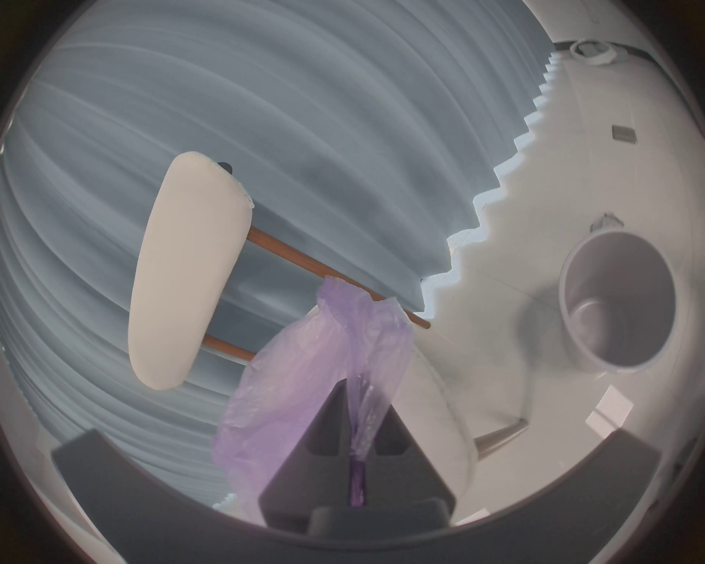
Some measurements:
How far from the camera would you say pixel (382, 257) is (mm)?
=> 580 mm
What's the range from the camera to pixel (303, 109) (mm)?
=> 330 mm
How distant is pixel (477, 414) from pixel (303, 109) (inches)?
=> 35.8 in
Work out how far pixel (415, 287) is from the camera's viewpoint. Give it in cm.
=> 68.2 cm
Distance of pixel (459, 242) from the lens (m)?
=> 0.690 m
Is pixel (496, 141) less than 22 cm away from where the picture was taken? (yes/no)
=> No
